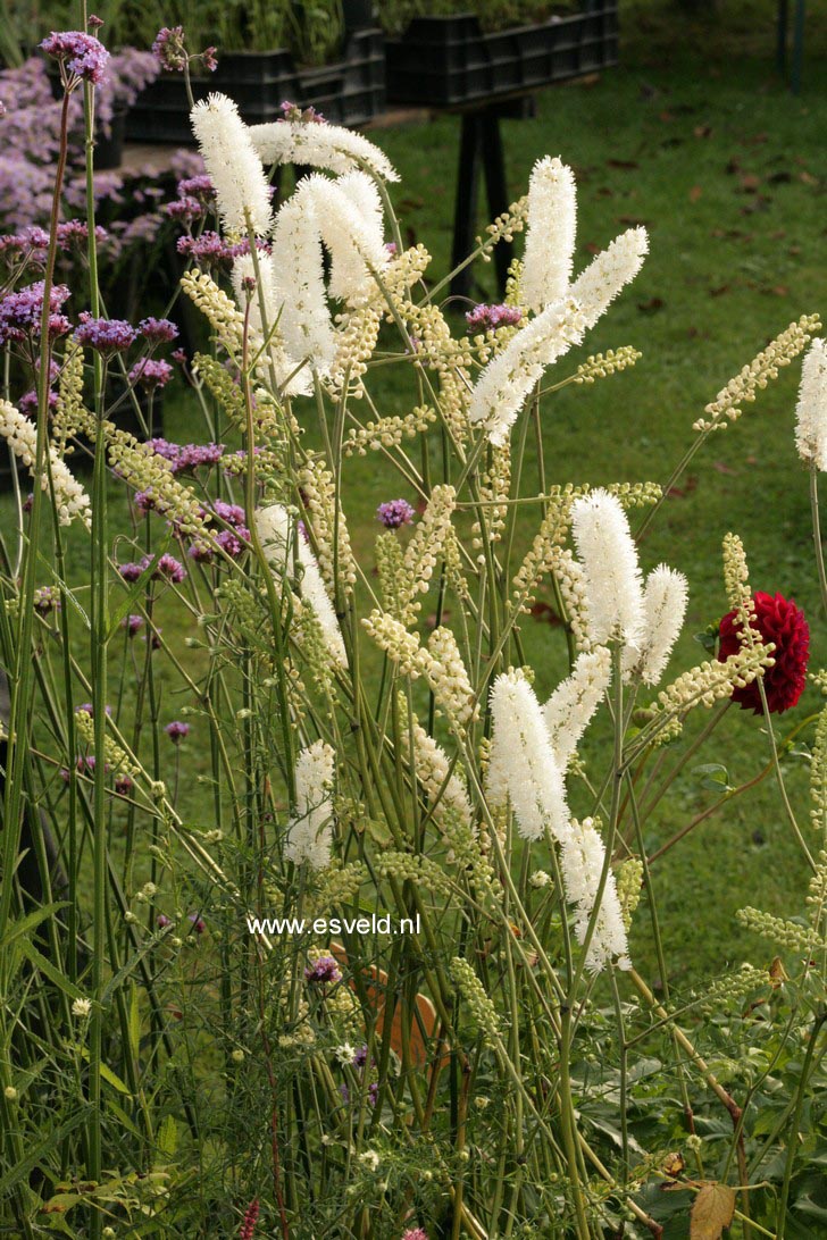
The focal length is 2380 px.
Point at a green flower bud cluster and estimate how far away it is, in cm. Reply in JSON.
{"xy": [476, 1000], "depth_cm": 149.3}
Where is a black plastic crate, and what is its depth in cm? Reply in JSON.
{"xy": [268, 90], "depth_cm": 477.6}
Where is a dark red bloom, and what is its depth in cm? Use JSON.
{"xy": [784, 654], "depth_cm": 189.7}
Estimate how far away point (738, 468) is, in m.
4.772
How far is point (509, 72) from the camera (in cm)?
551.2
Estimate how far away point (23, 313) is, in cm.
173.2
